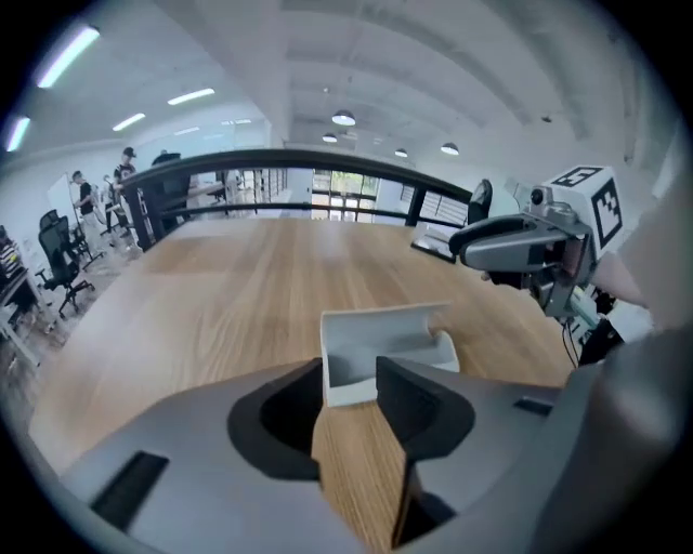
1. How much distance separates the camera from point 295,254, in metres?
Approximately 0.376 metres.
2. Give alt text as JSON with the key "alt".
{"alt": "Fisheye view of gripper jaws at a white open container on a wooden table, with a second gripper device to the right"}
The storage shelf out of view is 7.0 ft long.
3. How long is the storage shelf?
7.0 ft
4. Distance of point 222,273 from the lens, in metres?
About 0.284 metres from the camera.
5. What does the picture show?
A wide-angle wrist view shows a gripper's dark fingertips at a white open container on a wooden table, with another gripper carrying a marker cube on the right and people in a bright office behind.
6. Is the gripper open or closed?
Partly open
